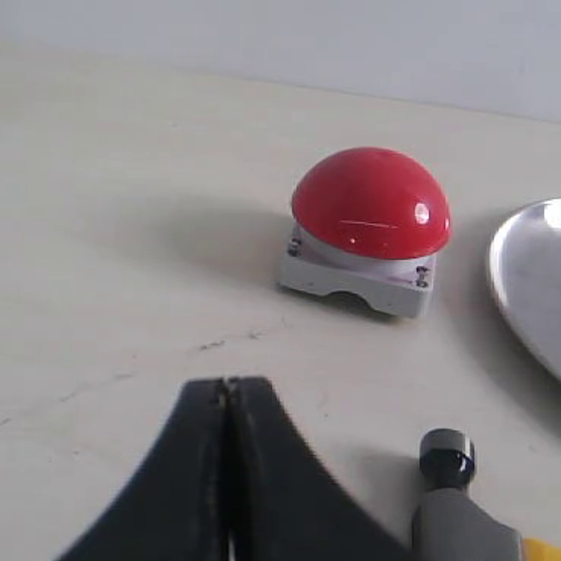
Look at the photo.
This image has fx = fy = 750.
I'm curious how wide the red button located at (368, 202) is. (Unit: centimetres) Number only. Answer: 8.7
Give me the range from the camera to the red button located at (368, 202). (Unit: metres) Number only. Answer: 0.410
